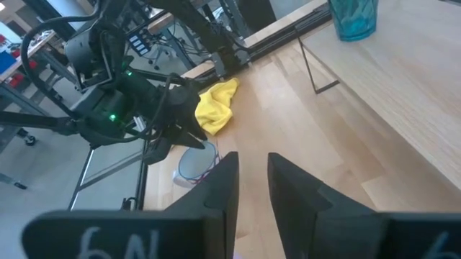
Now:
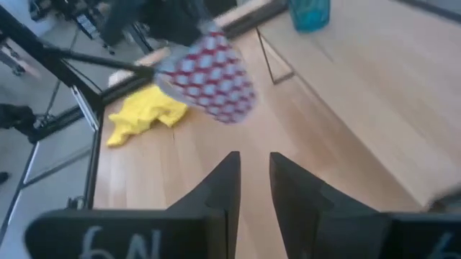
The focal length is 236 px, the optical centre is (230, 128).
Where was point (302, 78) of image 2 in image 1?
[347, 86]
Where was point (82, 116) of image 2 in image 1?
[134, 125]
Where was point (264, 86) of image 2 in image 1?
[306, 95]
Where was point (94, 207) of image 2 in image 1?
[144, 208]
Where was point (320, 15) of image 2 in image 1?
[365, 23]
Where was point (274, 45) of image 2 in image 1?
[317, 55]
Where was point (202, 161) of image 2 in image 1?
[244, 168]
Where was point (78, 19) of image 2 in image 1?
[130, 38]
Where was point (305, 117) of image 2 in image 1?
[350, 126]
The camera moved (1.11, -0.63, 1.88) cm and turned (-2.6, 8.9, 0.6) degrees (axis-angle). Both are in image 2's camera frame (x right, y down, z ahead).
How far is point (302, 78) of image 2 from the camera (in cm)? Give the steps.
Match in image 1: (347, 86)
Lens distortion: small
With the camera's turn undone = (347, 86) rotated by (2.6, -8.9, -0.6) degrees = (305, 77)
Parallax in x = 305 − 302 = 3 px, too small to triangulate
Depth ≈ 34.7 cm
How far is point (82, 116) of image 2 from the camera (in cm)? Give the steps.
Match in image 1: (134, 125)
Lens distortion: small
With the camera's turn undone = (134, 125) rotated by (2.6, -8.9, -0.6) degrees = (88, 115)
Parallax in x = 88 − 82 = 6 px, too small to triangulate
Depth ≈ 77.4 cm
